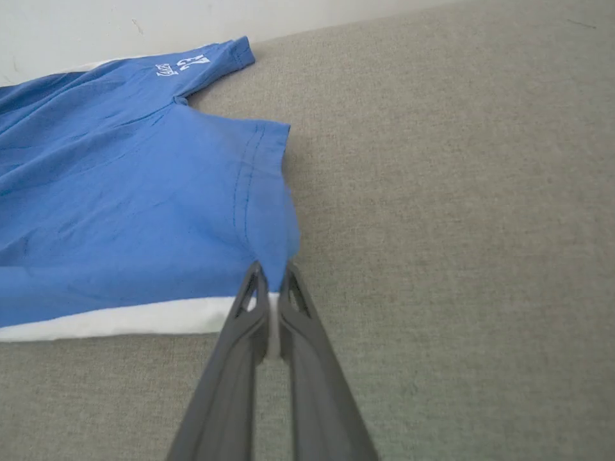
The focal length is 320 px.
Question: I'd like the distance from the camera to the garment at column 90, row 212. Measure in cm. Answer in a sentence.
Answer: From the viewpoint of this photo, the garment at column 90, row 212 is 18.3 centimetres away.

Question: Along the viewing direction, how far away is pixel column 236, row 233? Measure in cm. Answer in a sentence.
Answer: The range from the camera to pixel column 236, row 233 is 13.7 centimetres.

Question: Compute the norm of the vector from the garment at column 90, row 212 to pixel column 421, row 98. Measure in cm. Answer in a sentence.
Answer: The distance separating the garment at column 90, row 212 and pixel column 421, row 98 is roughly 23.0 centimetres.

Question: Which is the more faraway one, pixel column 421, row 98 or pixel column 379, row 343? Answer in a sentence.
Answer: For pixel column 421, row 98 versus pixel column 379, row 343, the deeper object is pixel column 421, row 98.

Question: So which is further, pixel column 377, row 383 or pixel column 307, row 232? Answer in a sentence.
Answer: As for pixel column 377, row 383 and pixel column 307, row 232, the farther away is pixel column 307, row 232.

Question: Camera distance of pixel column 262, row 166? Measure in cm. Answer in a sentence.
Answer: Along the camera's viewing axis, pixel column 262, row 166 is 15.8 centimetres out.

